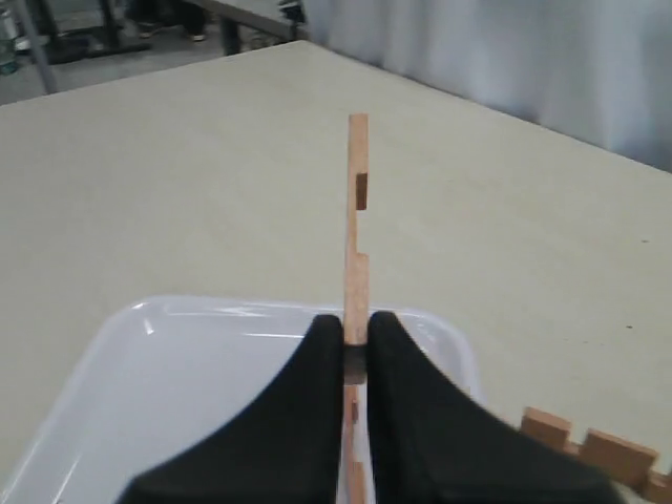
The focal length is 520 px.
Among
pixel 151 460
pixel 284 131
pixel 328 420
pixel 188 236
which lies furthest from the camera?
pixel 284 131

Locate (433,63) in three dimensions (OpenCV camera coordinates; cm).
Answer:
(10.8, -18.3, 57.0)

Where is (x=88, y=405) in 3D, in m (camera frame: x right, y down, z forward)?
(-0.116, 0.083, 0.247)

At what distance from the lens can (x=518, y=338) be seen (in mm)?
285

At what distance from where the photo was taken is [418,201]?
40.3 cm

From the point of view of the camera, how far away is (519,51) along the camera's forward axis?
478mm

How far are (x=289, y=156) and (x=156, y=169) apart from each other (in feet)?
0.37

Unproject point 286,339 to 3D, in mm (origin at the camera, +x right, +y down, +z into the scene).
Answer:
(-27, 60, 282)

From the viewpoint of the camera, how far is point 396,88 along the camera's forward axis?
0.61 m

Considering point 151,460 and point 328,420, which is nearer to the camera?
point 328,420

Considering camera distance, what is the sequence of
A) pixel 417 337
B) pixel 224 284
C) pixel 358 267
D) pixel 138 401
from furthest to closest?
pixel 224 284
pixel 417 337
pixel 138 401
pixel 358 267

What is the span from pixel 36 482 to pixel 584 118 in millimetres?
466

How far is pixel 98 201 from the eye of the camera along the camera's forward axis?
0.40 meters

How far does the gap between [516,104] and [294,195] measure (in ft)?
0.82

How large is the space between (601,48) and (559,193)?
0.12 meters

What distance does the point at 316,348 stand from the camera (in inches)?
3.83

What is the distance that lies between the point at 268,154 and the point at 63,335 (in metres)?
0.24

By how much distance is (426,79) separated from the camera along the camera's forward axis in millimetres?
590

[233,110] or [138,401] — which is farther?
[233,110]

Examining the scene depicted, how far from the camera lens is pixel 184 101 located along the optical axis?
573 millimetres

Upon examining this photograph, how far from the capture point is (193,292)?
0.31m

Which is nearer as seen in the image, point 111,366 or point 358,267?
point 358,267

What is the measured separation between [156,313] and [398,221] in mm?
179
